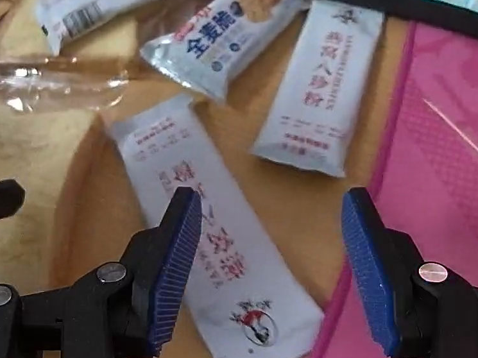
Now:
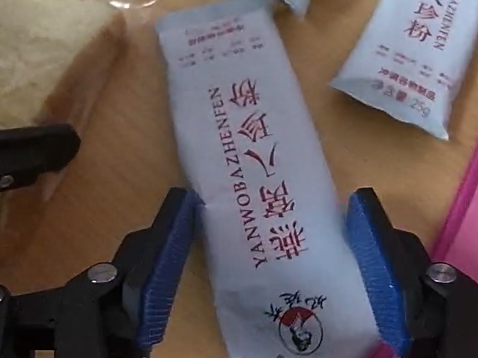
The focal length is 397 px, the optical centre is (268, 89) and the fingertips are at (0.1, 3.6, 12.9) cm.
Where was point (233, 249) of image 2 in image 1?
[197, 278]
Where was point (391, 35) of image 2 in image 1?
[291, 106]
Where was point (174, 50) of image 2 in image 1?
[129, 149]
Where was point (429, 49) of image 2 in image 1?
[322, 111]
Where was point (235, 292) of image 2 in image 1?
[205, 308]
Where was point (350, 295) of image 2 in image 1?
[289, 297]
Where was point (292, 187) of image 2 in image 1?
[229, 229]
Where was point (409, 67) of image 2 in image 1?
[306, 129]
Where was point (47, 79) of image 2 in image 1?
[56, 176]
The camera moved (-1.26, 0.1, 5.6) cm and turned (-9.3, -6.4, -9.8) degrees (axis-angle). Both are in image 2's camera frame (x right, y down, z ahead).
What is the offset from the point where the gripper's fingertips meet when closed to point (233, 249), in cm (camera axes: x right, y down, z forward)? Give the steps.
In image 1: (197, 278)
Lens distortion: too large to triangulate
Estimated depth ~ 11.7 cm
Right of the camera ~ -1.1 cm
Down from the camera ~ 5.0 cm
Offset = (right, down, depth) - fingertips = (-1.1, 5.0, 11.7) - (0.1, 3.6, 12.9) = (-1.2, 1.4, -1.2) cm
Between the fingers? yes
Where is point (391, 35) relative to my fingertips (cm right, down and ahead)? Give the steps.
In image 1: (291, 106)
Lens distortion: too large to triangulate
Estimated depth ~ 15.4 cm
Right of the camera ~ 5.0 cm
Down from the camera ~ -2.2 cm
Offset = (right, down, depth) - fingertips = (5.0, -2.2, 15.4) - (0.1, 3.6, 12.9) = (4.9, -5.8, 2.5) cm
Between the fingers? no
